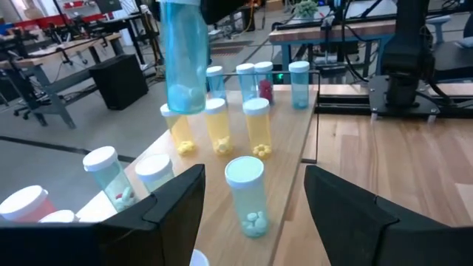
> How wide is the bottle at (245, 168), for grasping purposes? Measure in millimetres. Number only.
22
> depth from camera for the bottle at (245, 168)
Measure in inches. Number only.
6.2
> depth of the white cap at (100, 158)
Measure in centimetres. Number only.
19.7
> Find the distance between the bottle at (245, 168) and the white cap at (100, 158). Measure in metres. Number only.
0.125
